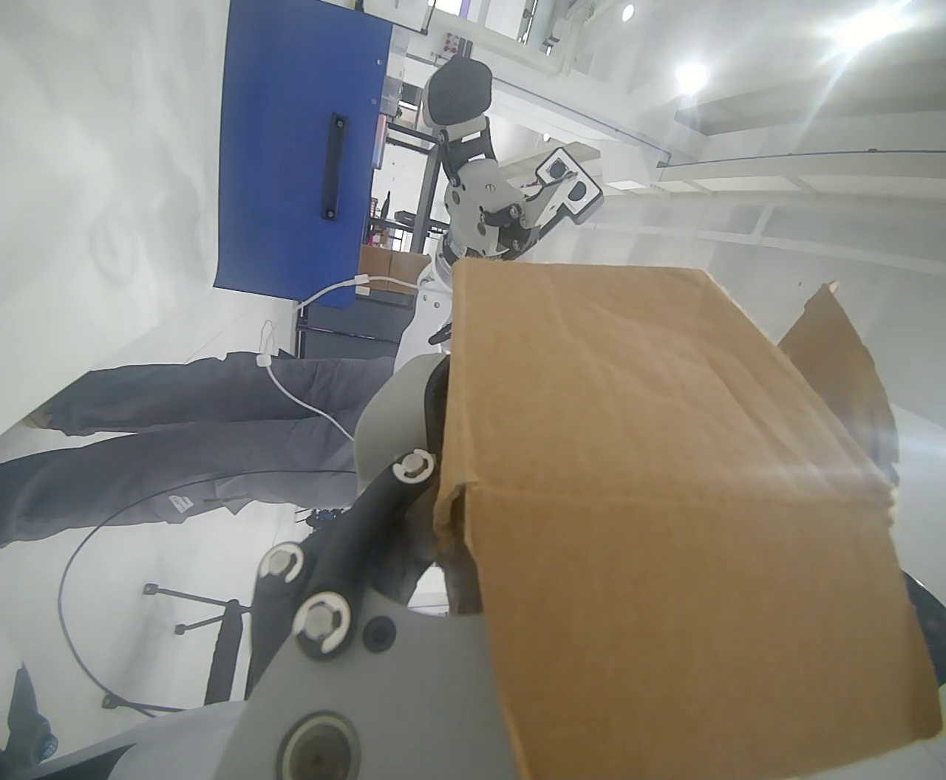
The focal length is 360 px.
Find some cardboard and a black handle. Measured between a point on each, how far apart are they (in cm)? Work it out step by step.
Cardboard: at (375, 261), depth ≈ 71.6 cm
Black handle: at (340, 122), depth ≈ 47.8 cm
Gap across the image ≈ 11.1 cm
Depth gap = 71.6 − 47.8 = 23.8 cm
Straight-line distance = √(gap across the image² + depth gap²) = √(11.1² + 23.8²) = 26.3 cm
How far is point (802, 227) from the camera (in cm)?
405.1
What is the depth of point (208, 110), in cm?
36.2
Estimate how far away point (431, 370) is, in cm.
10.0
